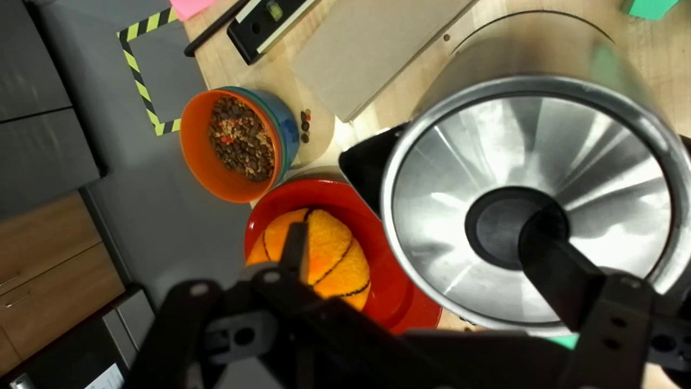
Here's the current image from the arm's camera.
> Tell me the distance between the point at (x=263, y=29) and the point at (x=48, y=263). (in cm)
About 225 cm apart.
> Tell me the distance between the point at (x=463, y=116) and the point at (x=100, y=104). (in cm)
About 223 cm apart.
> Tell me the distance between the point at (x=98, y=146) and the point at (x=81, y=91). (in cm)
About 28 cm apart.
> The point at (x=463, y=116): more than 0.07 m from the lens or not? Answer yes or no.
Yes.
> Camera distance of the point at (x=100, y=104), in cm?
195 cm.
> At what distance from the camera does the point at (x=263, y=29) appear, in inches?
Roughly 16 in.
